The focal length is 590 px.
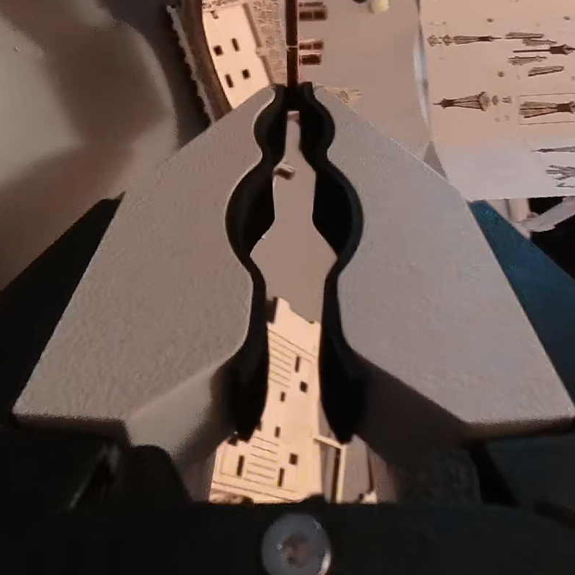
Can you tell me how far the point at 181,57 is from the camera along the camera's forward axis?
6.95 inches

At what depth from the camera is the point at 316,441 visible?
240 millimetres

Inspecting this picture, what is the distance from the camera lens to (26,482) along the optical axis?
2.55 inches

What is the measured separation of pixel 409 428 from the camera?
0.240ft

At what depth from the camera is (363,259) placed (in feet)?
0.279

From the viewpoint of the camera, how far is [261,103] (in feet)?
0.375

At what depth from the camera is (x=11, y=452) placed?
67 mm

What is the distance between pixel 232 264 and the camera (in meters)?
0.085

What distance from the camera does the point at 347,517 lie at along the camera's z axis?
2.29 inches
